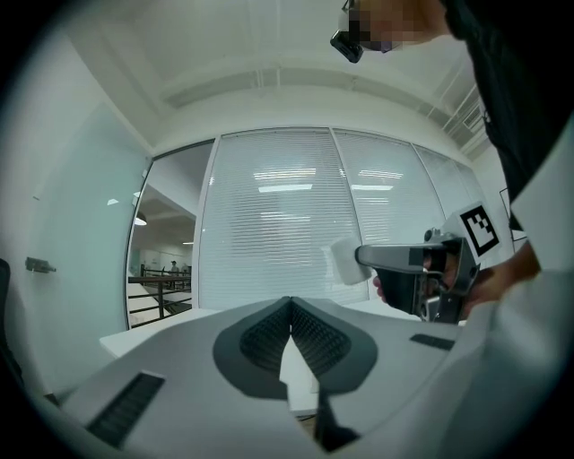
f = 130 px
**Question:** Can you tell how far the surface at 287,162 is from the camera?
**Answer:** 38.2 inches.

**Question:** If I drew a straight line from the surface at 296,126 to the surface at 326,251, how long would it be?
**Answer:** 42.8 inches.

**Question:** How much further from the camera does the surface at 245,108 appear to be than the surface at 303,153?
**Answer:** 6.6 inches.

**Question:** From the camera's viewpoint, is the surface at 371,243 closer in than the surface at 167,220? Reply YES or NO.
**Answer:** YES.

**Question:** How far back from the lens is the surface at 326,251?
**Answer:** 31.8 inches.

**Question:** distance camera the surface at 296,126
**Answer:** 40.9 inches.

